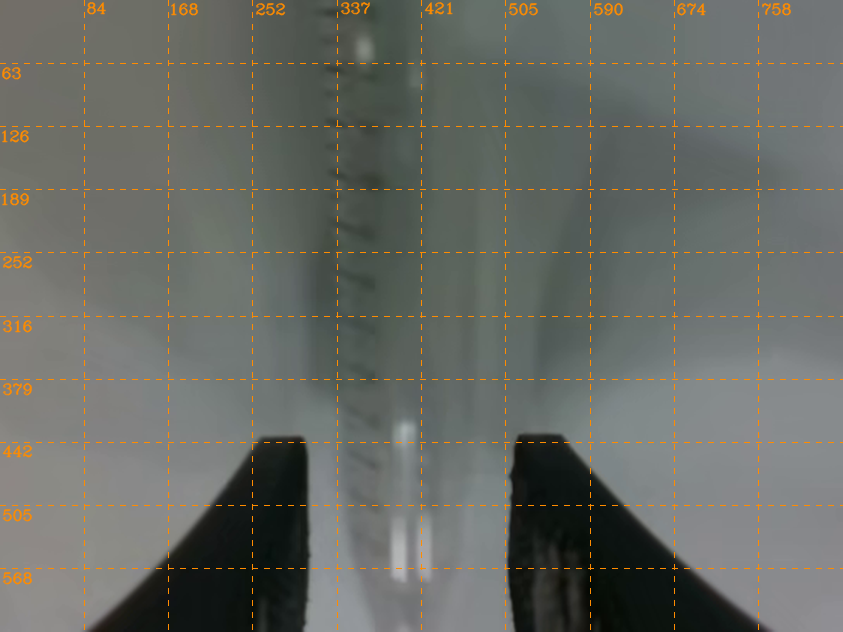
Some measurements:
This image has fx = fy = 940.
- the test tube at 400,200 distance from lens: 5 inches.
